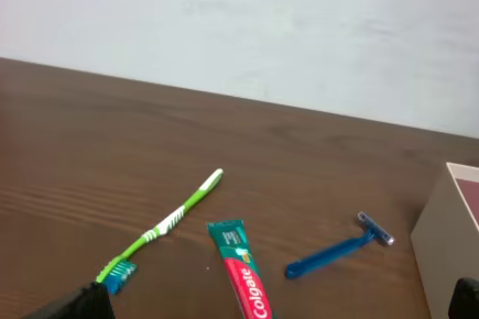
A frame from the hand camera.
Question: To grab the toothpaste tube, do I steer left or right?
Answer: Left

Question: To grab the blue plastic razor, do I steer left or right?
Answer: Right

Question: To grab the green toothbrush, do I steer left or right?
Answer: Left

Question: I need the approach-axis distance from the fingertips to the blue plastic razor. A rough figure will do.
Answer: 0.18m

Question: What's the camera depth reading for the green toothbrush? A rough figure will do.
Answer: 0.28m

